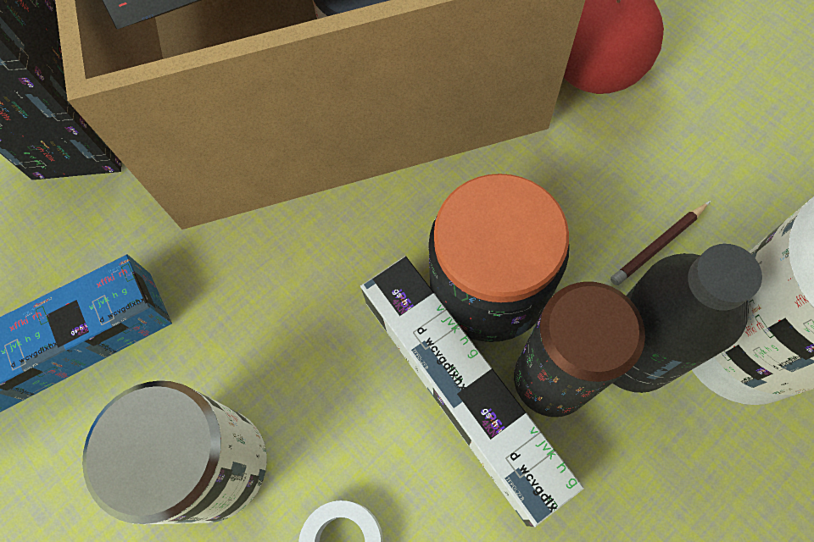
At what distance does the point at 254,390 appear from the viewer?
0.468 meters

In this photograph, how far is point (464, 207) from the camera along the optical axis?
0.400 metres

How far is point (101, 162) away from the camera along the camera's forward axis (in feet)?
1.698

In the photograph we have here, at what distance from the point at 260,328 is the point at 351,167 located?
0.451ft

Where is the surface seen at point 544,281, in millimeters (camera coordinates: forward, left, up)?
(383, -80, -6)

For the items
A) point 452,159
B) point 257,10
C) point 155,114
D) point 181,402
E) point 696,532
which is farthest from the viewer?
point 257,10

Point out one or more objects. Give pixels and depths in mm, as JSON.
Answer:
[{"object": "pencil", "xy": [657, 246], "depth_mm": 485}, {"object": "bottle", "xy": [690, 312], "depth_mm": 336}]

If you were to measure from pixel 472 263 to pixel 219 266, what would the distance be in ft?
0.702

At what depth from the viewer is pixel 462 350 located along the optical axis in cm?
42.8

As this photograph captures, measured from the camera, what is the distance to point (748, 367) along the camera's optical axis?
1.298ft

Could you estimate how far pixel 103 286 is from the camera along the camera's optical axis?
17.92 inches

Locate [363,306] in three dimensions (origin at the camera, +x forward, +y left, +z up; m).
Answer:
(0.486, 0.032, -0.026)

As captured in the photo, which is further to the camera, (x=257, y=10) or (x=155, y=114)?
(x=257, y=10)

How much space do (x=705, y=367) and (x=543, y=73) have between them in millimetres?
227

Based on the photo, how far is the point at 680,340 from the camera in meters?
0.348

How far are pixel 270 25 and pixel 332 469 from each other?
37.7 centimetres

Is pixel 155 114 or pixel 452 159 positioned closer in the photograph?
pixel 155 114

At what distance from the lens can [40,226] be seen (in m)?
0.520
